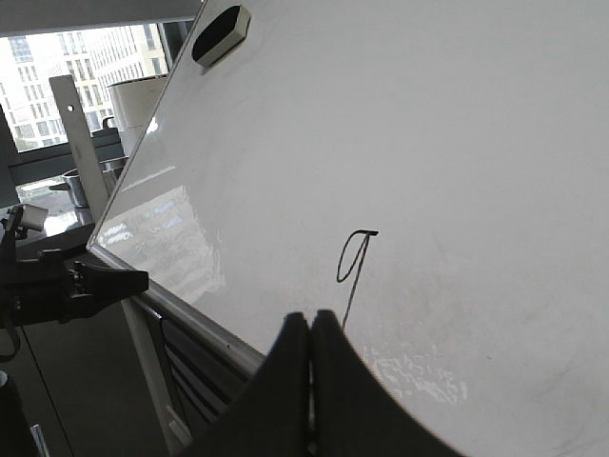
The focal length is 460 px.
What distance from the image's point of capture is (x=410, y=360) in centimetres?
30.0

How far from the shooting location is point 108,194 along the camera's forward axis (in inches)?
34.37

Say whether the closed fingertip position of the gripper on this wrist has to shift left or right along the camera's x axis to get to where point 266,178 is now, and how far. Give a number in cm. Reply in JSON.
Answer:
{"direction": "left", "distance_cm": 4.6}

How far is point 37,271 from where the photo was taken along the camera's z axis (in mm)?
442

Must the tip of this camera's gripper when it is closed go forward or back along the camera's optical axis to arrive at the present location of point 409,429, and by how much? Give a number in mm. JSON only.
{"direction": "back", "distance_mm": 51}

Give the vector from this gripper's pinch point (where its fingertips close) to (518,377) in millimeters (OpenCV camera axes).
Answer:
(111, 53, 134)

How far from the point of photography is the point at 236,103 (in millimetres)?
639

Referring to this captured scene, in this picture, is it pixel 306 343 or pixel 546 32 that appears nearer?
pixel 306 343

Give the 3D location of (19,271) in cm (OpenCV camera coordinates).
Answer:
(-26.6, 4.9, 43.3)

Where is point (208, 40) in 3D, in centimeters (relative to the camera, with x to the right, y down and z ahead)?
(-15.9, -28.5, 75.1)

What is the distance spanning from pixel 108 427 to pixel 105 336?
249 mm

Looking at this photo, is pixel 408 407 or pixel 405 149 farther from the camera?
pixel 405 149

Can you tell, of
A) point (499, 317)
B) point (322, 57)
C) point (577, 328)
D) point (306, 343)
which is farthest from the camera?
point (322, 57)

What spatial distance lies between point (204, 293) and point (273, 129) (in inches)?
8.00

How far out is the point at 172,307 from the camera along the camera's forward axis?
551 mm

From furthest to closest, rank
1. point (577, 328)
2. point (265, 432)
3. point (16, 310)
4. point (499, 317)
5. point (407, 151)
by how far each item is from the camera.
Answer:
1. point (16, 310)
2. point (407, 151)
3. point (499, 317)
4. point (577, 328)
5. point (265, 432)

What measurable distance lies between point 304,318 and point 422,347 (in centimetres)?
21.3

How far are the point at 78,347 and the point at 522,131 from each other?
1.113 meters

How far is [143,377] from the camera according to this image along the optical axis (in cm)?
120.1

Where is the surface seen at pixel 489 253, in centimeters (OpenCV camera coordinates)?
(11.2, 2.2, 28.9)

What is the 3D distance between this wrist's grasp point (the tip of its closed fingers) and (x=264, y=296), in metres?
0.320

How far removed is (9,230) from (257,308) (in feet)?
0.788

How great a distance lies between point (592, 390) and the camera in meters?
0.225

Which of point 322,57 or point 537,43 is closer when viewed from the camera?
point 537,43

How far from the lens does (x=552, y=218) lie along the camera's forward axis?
0.883 feet

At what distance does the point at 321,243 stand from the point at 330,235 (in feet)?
0.038

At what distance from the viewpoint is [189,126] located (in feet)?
2.400
